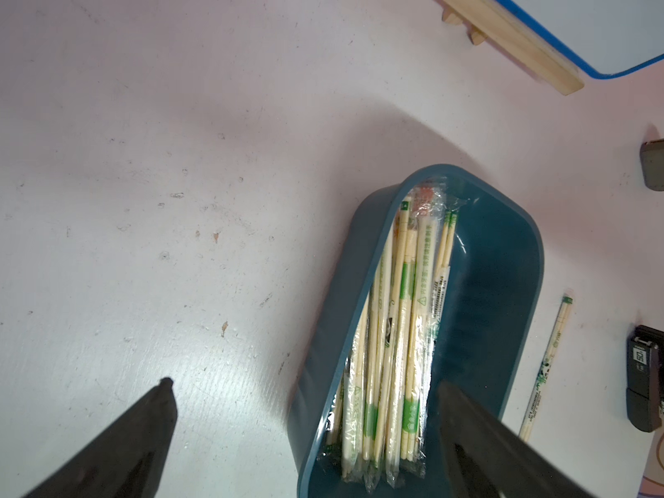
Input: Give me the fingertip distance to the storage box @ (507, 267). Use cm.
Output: 24.1
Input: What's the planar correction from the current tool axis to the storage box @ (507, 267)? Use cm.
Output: right 18.3, down 4.0
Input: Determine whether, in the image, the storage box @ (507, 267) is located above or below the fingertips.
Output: above
